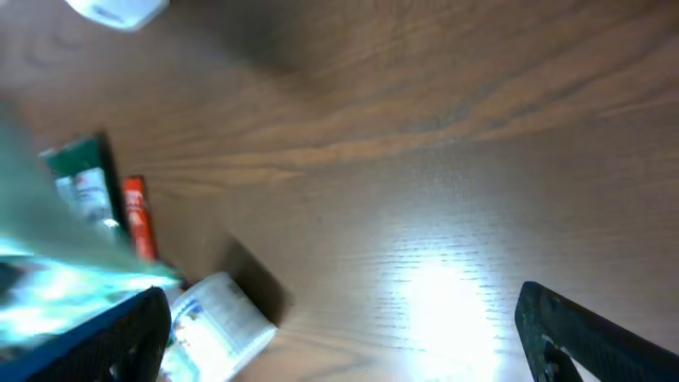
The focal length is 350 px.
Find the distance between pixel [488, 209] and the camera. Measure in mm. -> 242
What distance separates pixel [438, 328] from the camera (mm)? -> 278
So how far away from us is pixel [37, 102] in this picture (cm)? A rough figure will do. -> 52
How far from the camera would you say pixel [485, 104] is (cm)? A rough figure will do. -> 23
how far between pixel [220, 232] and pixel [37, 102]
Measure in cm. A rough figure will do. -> 40
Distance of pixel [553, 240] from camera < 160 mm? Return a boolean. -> false
